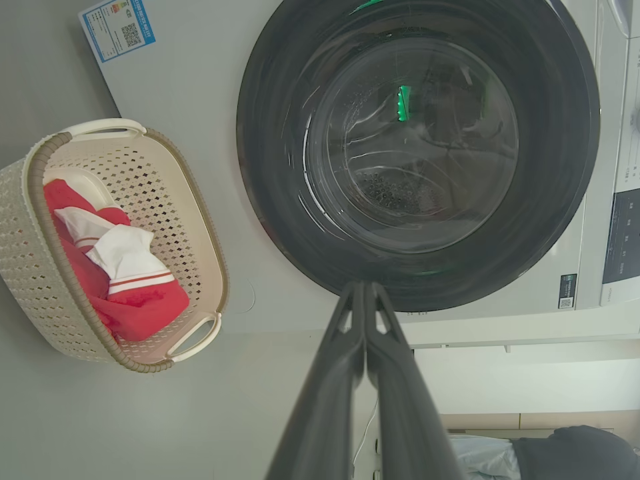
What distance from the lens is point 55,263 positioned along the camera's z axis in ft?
1.043

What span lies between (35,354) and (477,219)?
624 millimetres

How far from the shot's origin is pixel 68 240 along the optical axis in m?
0.378

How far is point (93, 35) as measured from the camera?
50.4cm

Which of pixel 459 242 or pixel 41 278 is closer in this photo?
pixel 41 278

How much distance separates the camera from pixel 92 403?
19.68 inches

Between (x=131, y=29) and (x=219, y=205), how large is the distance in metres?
0.270

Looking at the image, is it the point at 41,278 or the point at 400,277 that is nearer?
the point at 41,278

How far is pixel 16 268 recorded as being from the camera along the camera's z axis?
340mm

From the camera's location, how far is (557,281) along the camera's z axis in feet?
1.592

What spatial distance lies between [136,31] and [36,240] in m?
0.339

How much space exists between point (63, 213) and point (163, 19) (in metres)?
0.295

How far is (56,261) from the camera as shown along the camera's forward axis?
0.317 meters

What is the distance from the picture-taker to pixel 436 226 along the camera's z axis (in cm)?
50.0

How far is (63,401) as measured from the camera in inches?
18.14

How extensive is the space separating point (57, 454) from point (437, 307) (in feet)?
1.846

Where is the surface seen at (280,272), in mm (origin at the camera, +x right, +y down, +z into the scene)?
(-69, 59, 604)

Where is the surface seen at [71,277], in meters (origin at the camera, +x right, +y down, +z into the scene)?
(-0.230, 0.035, 0.324)

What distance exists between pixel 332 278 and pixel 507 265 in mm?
264

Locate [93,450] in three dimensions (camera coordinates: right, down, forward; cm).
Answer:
(-33.3, 31.0, 49.2)

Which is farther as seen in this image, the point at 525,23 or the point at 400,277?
the point at 400,277
